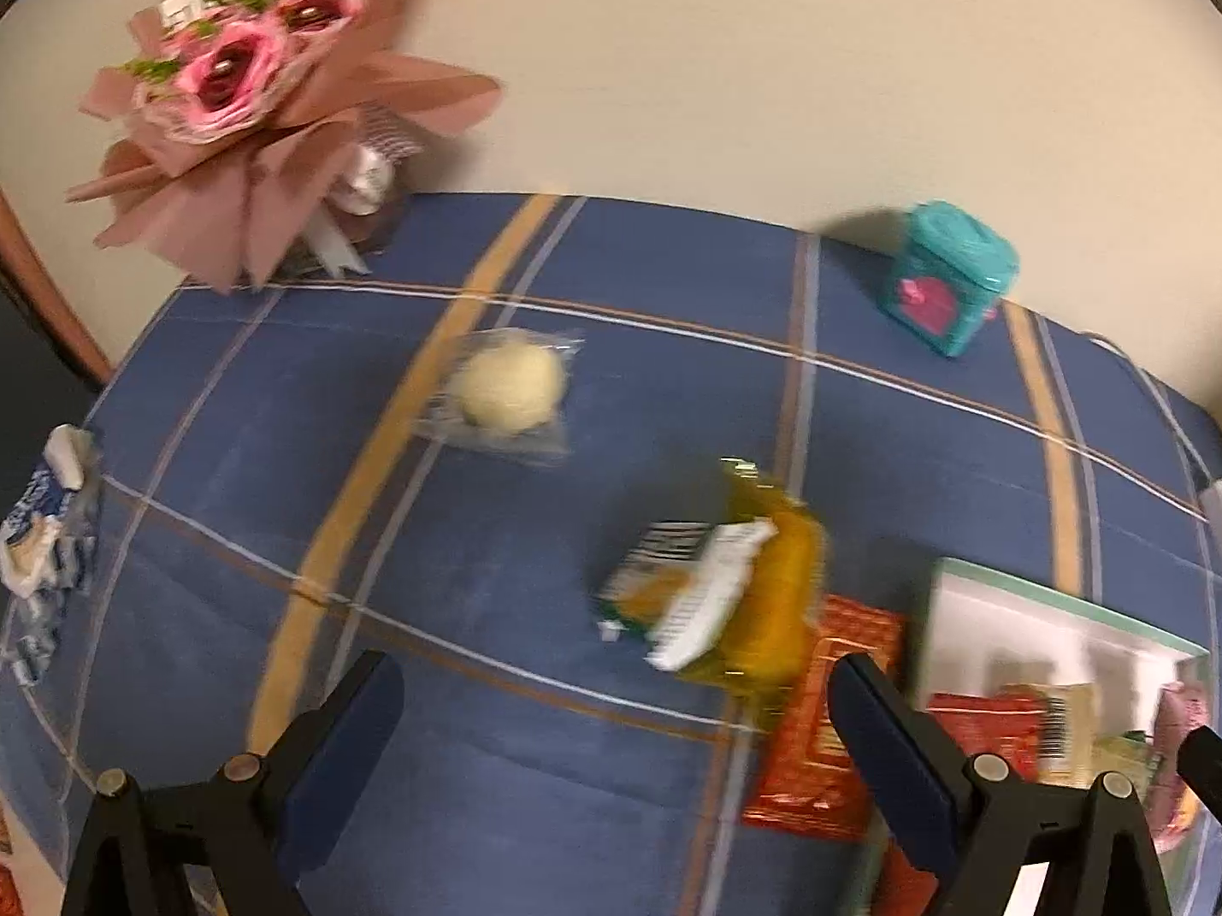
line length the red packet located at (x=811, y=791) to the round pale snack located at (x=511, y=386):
9.6 in
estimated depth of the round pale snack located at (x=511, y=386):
10.3 in
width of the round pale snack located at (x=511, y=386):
2.3 in
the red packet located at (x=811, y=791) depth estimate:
7.8 in
